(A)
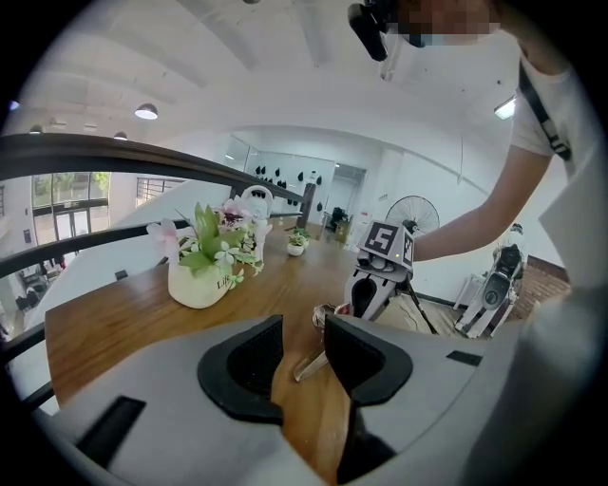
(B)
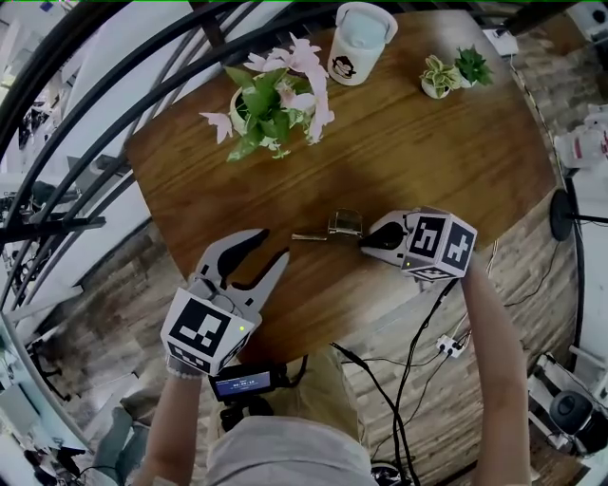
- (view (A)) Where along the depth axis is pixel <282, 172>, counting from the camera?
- 158.8 in
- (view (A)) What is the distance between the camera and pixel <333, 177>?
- 149.4 in
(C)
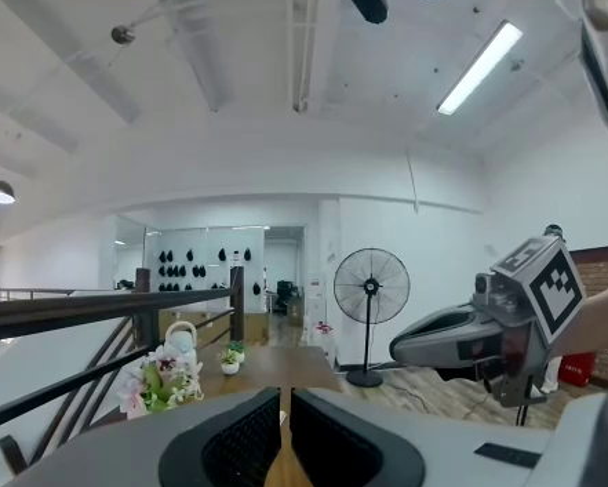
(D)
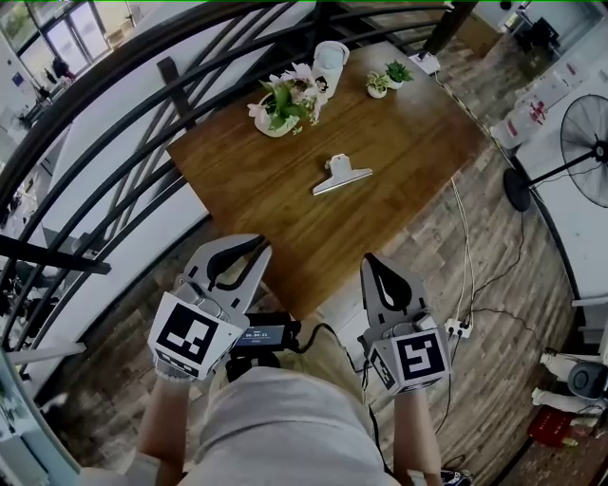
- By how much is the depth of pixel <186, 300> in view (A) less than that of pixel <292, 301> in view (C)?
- 174.9 in
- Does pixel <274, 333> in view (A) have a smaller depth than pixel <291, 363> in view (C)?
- Yes
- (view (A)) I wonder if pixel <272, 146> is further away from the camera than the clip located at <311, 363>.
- Yes
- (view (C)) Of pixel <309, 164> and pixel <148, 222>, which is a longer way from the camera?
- Pixel <148, 222>
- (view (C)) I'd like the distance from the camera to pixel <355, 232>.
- 100.0 in
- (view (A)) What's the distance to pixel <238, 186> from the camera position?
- 25.5 in
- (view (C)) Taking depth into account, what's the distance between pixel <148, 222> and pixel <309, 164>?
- 140.1 in
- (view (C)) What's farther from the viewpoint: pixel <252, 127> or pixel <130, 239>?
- Pixel <130, 239>
